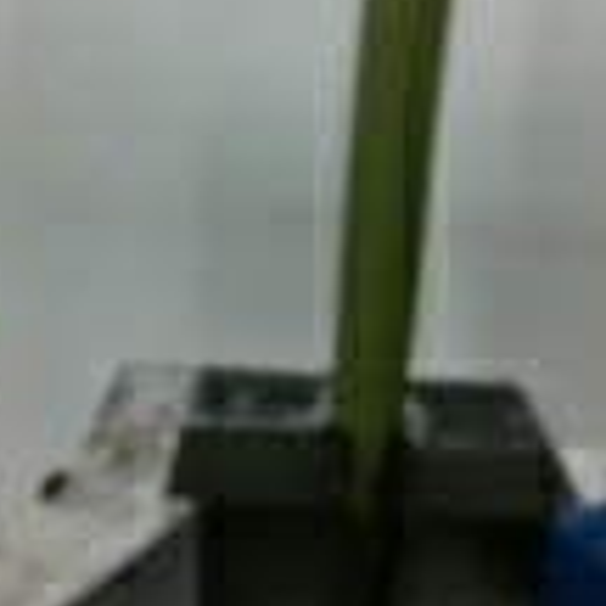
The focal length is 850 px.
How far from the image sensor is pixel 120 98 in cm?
24.6

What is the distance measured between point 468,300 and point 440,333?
0.045 feet

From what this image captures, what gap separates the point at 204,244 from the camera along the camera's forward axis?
0.843 ft

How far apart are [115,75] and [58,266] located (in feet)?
0.194

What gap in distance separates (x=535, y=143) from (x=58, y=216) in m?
0.142

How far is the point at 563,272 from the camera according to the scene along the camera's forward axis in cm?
26.0

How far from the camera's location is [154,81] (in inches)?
9.63

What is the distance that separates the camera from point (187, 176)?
0.825ft

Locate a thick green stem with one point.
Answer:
(384, 238)

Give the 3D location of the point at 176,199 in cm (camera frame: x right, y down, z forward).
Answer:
(-3.7, -3.1, 25.3)

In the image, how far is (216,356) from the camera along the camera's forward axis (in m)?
0.267

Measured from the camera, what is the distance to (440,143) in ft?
0.817

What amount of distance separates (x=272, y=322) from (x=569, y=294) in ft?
0.303

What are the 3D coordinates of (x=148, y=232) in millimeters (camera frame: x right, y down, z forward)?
(-46, -21, 256)

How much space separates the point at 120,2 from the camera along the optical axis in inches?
9.43
